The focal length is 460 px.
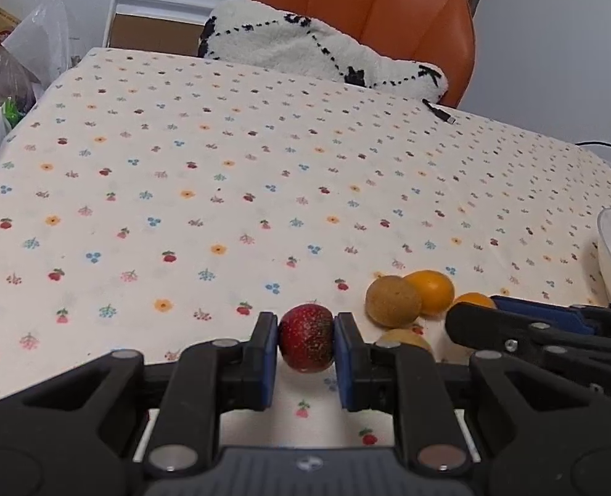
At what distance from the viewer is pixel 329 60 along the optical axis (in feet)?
2.616

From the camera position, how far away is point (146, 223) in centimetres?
23.4

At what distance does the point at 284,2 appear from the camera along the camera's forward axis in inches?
32.51

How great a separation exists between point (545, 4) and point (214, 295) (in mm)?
1590

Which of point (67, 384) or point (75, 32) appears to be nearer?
point (67, 384)

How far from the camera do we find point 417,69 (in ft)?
2.684

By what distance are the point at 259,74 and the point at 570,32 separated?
124.7 cm

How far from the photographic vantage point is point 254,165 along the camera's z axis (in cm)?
30.7

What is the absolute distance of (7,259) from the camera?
0.185 meters

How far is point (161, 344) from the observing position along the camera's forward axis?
182mm

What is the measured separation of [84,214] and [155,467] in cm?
19.6

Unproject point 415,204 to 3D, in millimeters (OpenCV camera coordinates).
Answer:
(80, -31, 327)

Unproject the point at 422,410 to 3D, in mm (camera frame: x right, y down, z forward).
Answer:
(20, 29, 76)

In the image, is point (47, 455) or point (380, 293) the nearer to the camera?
point (47, 455)

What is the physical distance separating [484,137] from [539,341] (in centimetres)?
40.7

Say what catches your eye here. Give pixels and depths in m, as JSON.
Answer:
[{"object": "orange chair", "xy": [374, 7], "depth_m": 0.878}, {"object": "white blanket", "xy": [312, 49], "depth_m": 0.785}, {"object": "dark red fruit", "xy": [306, 344], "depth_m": 0.152}]

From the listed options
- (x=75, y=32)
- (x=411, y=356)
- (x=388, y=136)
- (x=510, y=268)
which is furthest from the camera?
(x=75, y=32)

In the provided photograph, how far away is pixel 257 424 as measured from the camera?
0.168 m
